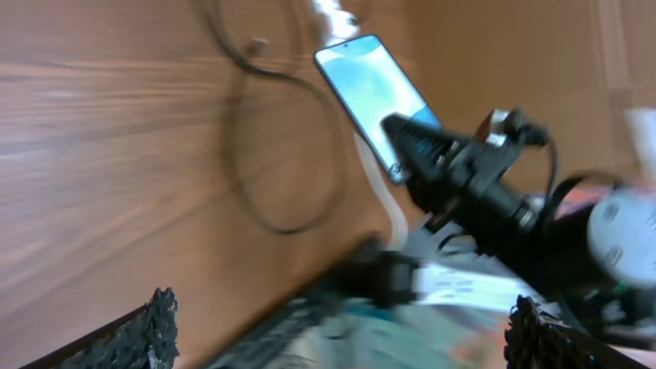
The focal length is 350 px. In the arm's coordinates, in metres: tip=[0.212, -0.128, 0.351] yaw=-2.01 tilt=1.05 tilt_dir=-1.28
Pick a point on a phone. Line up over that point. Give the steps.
Phone: pixel (376, 92)
Spot straight below the gripper: (26, 267)
Gap right in the picture ≈ 0.191 m
Gap up in the picture ≈ 0.170 m
Picture right, in the arm's axes = (cos(yaw), sin(yaw)) = (cos(-2.01), sin(-2.01)) = (-0.425, -0.905)
Picture up, in the arm's axes = (-sin(yaw), cos(yaw)) = (0.905, -0.425)
Move = gap right · picture right + gap up · picture up = 0.191 · (-0.425, -0.905) + 0.170 · (0.905, -0.425) = (0.073, -0.245) m
New position = tip + move = (0.212, -0.128) + (0.073, -0.245) = (0.285, -0.373) m
Length of the move = √(0.073² + (-0.245)²) = 0.256 m
Already lined up (within 0.02 m)? 0.256 ≥ 0.02, so no
